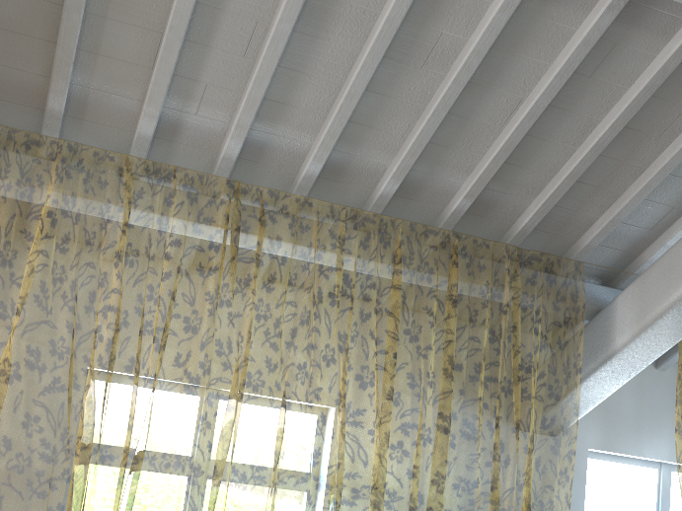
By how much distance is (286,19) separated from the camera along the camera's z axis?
3741mm

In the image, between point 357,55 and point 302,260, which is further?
point 302,260

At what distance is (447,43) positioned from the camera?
13.0 ft

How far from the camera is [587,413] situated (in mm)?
5903

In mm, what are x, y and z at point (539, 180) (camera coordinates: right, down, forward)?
(1042, -396, 4697)

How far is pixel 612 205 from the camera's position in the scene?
488 centimetres

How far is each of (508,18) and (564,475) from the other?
7.12 m

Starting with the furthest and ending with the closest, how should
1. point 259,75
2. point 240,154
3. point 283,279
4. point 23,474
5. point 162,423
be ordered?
point 283,279
point 162,423
point 23,474
point 240,154
point 259,75

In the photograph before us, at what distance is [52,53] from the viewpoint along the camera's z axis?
388cm

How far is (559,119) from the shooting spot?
437cm

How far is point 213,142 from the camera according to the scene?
435cm

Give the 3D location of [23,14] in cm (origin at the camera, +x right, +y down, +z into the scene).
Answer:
(-135, -103, 371)

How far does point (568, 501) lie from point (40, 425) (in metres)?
5.66

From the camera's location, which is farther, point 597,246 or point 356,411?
point 356,411

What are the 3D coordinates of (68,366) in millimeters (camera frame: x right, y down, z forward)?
(-3081, 1254, 9712)

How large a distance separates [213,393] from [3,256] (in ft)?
9.69

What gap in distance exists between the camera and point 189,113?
4196 mm

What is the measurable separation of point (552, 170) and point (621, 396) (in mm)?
2126

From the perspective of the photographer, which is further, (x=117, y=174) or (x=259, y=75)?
(x=117, y=174)

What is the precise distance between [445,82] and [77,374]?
6938 mm

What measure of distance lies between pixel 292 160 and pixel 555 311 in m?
6.65

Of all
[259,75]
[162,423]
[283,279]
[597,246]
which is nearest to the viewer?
[259,75]

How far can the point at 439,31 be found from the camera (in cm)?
391
